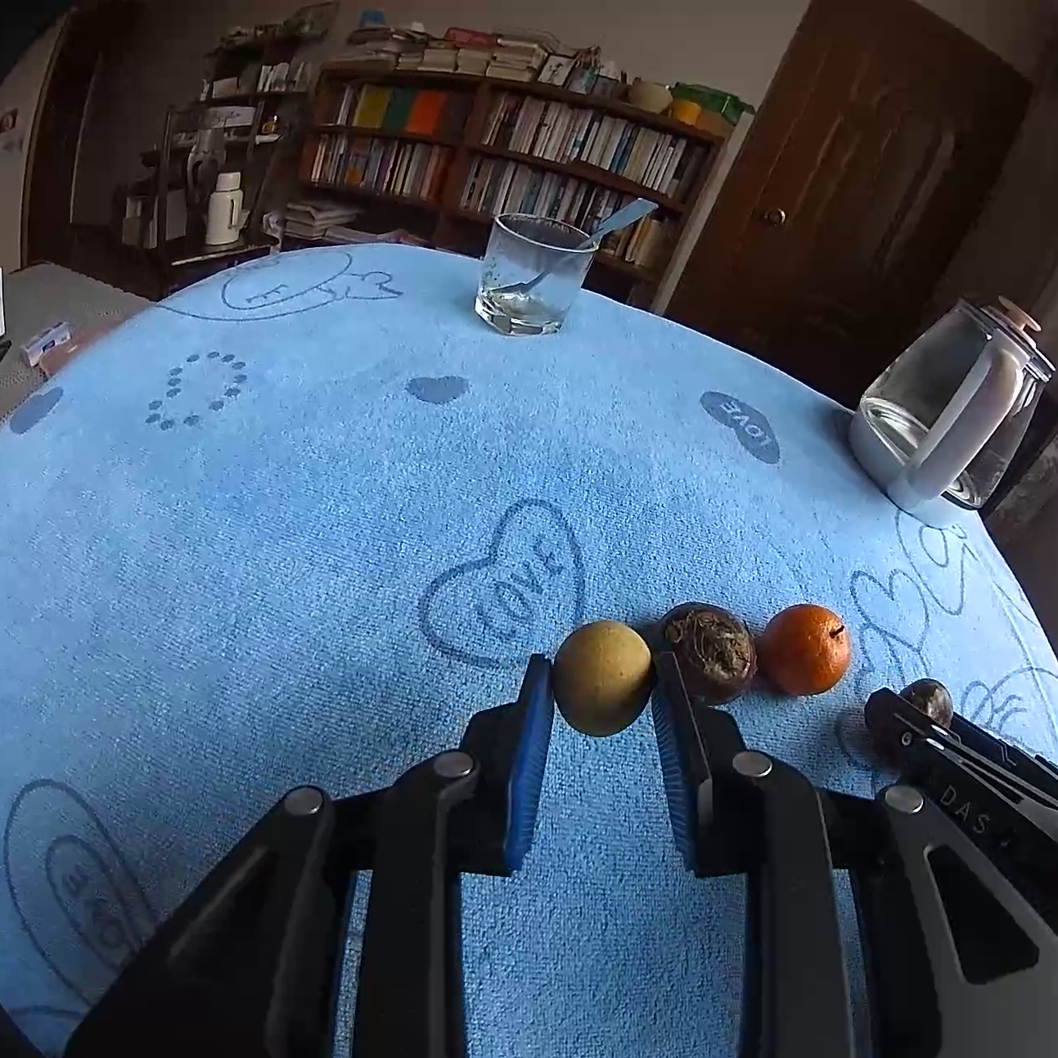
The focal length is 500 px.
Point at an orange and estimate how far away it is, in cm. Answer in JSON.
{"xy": [805, 647], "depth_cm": 18.2}
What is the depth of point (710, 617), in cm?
18.3
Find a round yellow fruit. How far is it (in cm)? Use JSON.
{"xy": [602, 686], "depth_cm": 11.0}
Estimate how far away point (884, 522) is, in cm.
33.1
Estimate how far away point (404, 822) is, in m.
0.060
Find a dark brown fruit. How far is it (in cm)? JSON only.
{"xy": [710, 652], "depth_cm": 17.1}
